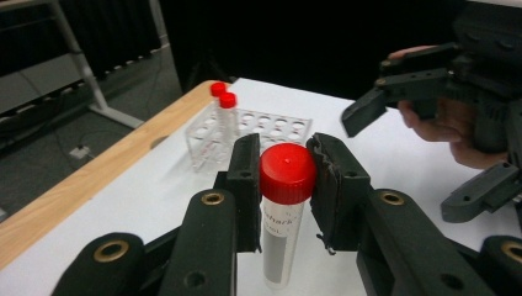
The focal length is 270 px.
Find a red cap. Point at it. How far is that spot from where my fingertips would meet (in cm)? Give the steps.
Where the fingertips would meet: pixel (283, 166), depth ≈ 11.4 cm
Red cap: pixel (287, 165), depth ≈ 9.1 cm
Forward = object depth − fingertip depth = 9.1 − 11.4 = -2.3 cm
Right of the fingertips ≈ -0.1 cm
Down from the fingertips ≈ -0.2 cm
Distance = √(forward² + right² + down²) = √((-2.3)² + (-0.1)² + (-0.2)²) = 2.3 cm
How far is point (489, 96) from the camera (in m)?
0.17
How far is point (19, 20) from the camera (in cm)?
149.9
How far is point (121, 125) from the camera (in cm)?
159.2
